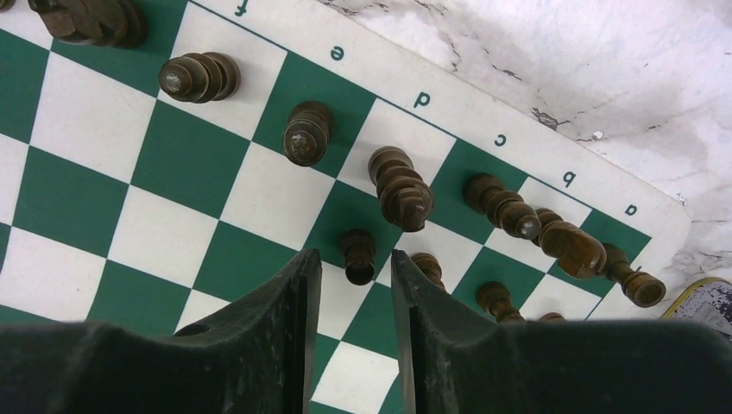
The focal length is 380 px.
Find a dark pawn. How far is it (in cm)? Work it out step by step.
Position in the image: (357, 248)
Opposite edges: (344, 260), (374, 252)
Size in pixels = sqrt((374 - 344)^2 + (260 - 252)^2) = 31 px
Actual size ≈ 1.3 cm
Depth = focal length * actual size / size in pixels = 380 * 1.3 / 31 = 15.9 cm
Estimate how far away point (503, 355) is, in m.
0.036
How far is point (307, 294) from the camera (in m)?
0.118
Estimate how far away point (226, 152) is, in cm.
14.9
